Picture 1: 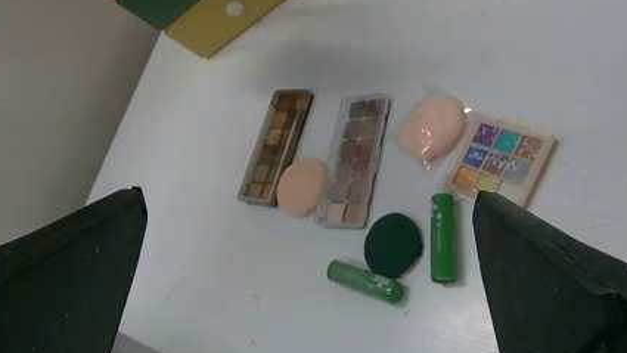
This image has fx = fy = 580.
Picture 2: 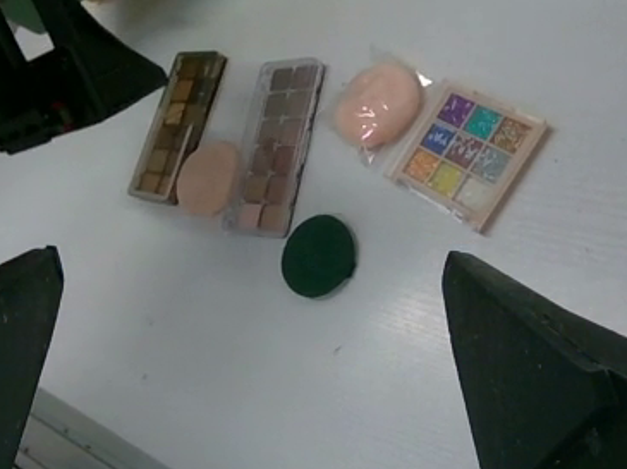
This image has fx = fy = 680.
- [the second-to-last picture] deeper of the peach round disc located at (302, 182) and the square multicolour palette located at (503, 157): the peach round disc
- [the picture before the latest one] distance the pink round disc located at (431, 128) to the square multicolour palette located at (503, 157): 3 in
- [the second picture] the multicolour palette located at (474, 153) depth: 15 in
